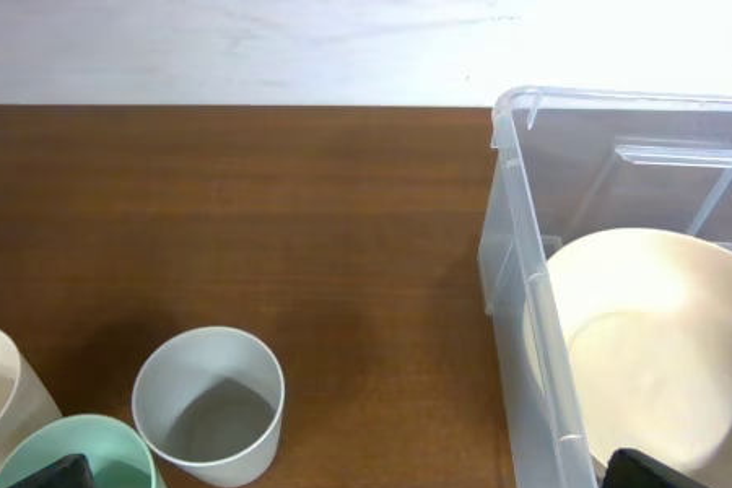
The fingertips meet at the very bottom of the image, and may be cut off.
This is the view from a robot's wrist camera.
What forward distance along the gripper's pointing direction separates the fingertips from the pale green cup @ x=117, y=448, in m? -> 0.147
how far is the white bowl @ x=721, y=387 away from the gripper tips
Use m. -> 0.346
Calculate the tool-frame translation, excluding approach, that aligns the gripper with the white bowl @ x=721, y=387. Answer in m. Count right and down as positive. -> [0.239, 0.134]
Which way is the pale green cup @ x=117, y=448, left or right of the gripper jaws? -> left
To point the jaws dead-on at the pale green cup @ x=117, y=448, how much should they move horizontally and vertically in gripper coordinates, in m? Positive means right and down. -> [-0.129, 0.128]
